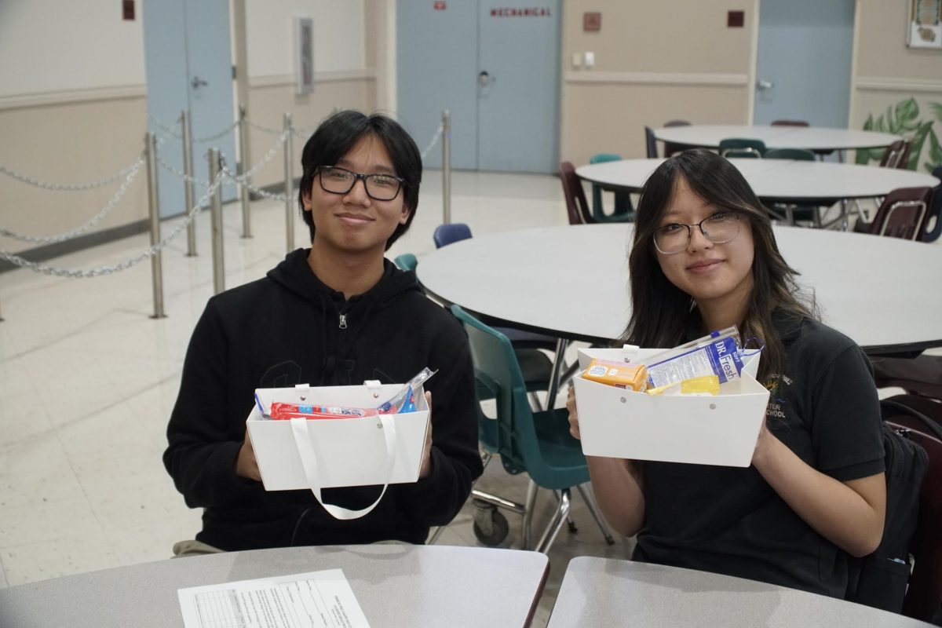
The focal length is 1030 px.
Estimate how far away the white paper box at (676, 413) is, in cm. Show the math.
Edges: (575, 402), (767, 410)
True size ≈ 22.5 cm
Size in the image = √((767 - 575)² + (410 - 402)²) = 192 px
Depth = focal length × true size / size in the image = 1030 × 22.5 / 192 = 120.7 cm
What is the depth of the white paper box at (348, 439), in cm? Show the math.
Edges: (250, 441), (428, 432)
True size ≈ 21.7 cm
Size in the image = √((428 - 250)² + (441 - 432)²) = 178 px
Depth = focal length × true size / size in the image = 1030 × 21.7 / 178 = 125.6 cm
